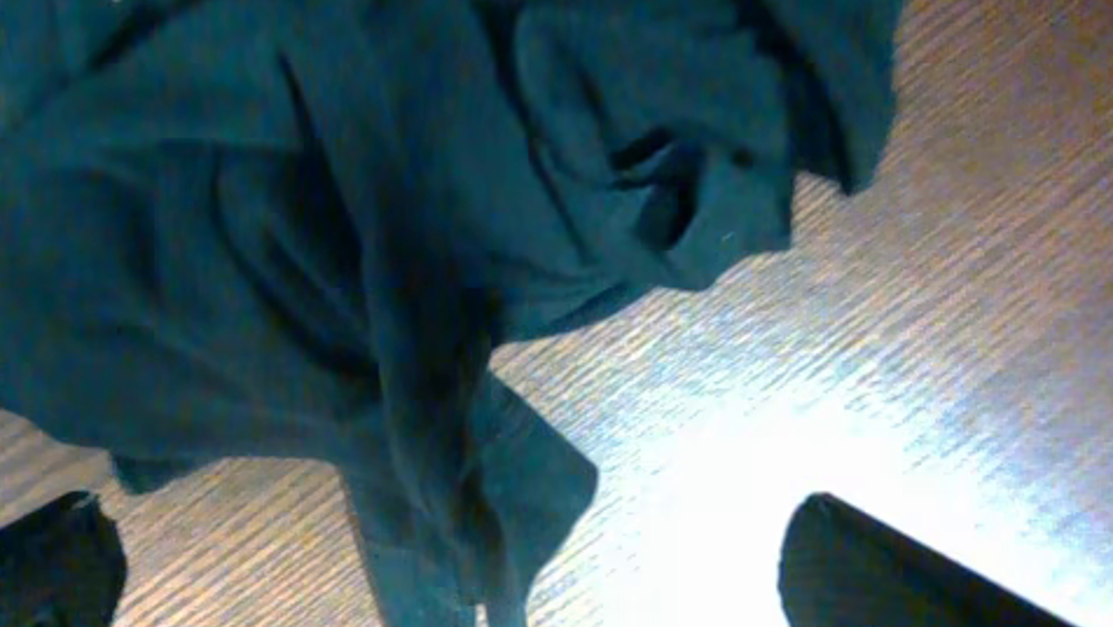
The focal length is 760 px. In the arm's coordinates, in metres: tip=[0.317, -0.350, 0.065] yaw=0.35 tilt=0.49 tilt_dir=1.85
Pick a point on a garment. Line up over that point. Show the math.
Garment: pixel (424, 87)
Going straight down, the gripper lands at: (439, 486)
Offset right in the picture ≈ -0.003 m
Offset up in the picture ≈ 0.067 m
Picture right, in the arm's axes = (cos(yaw), sin(yaw)) = (cos(0.35), sin(0.35)) = (0.939, 0.343)
Picture up, in the arm's axes = (-sin(yaw), cos(yaw)) = (-0.343, 0.939)
Move = offset right × picture right + offset up × picture up = -0.003 × (0.939, 0.343) + 0.067 × (-0.343, 0.939) = (-0.026, 0.062) m
New position = tip + move = (0.317, -0.350) + (-0.026, 0.062) = (0.291, -0.288) m
Length of the move = √((-0.026)² + 0.062²) = 0.067 m
Lined up already (within 0.02 m)? 0.067 ≥ 0.02, so no
